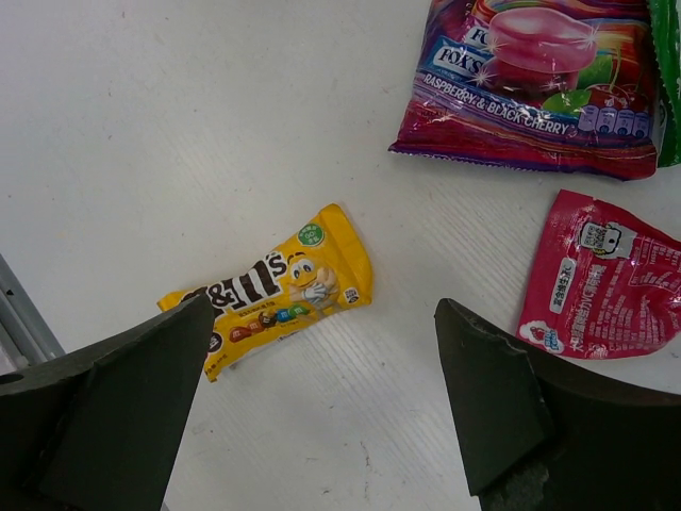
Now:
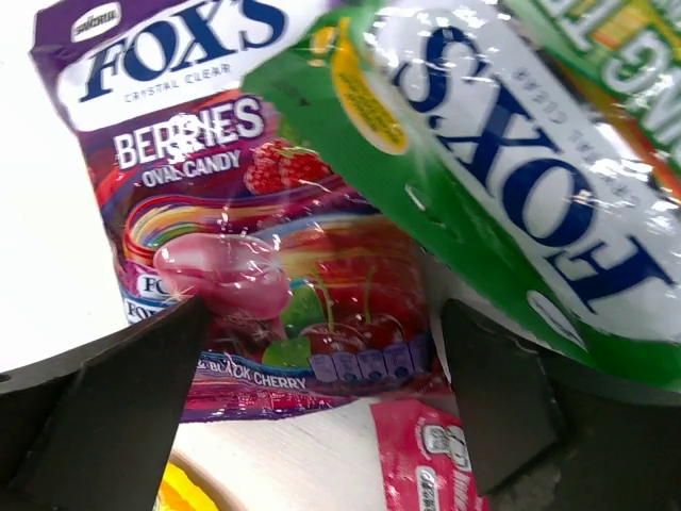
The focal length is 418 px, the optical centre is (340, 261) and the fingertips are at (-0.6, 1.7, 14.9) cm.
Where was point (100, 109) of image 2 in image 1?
out of view
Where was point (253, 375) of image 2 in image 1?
[524, 118]
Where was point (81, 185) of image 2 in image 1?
out of view
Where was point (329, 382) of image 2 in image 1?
[586, 131]
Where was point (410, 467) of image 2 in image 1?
[558, 257]
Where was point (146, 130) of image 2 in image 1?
out of view
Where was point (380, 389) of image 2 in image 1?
[616, 146]
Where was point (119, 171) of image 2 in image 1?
out of view
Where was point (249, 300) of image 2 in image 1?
[560, 57]
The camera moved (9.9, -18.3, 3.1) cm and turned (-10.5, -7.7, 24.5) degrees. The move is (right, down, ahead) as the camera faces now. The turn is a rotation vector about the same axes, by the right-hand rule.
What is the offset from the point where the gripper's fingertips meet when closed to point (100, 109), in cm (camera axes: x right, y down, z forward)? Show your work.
In image 1: out of view, so can't triangulate
Depth ≈ 13.6 cm
Right of the camera = (x - centre x) × depth / focal length = (100 - 340) × 13.6 / 418 = -7.8 cm
Down from the camera = (y - centre y) × depth / focal length = (109 - 261) × 13.6 / 418 = -4.9 cm
From the fingertips = (right, down, depth) - fingertips = (-7.8, -4.9, 13.6) - (-0.6, 1.7, 14.9) = (-7.2, -6.6, -1.3) cm
Is that point where the fingertips would close? no
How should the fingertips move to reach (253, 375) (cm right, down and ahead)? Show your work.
In image 1: (524, 118)
Lens distortion: small
With the camera's turn undone = (524, 118) rotated by (10.5, 7.7, -24.5) degrees = (509, -76)
Shift in y = -76 - 375 = -451 px
Pixels from centre = -76 - 261 = -337 px
Depth = (focal length × move down - pixels from centre × move ahead) / shift = (418 × (-18.3) - (-337) × 3.1) / (-451) = (-7649.4 - (-1044.7)) / (-451) = -6604.7 / (-451) = 14.6 cm
Right of the camera = (x - centre x) × depth / focal length = (253 - 340) × 14.6 / 418 = -3.0 cm
Down from the camera = (y - centre y) × depth / focal length = (375 - 261) × 14.6 / 418 = 4.0 cm
From the fingertips = (right, down, depth) - fingertips = (-3.0, 4.0, 14.6) - (-0.6, 1.7, 14.9) = (-2.4, 2.3, -0.3) cm
Is that point where the fingertips would close? maybe
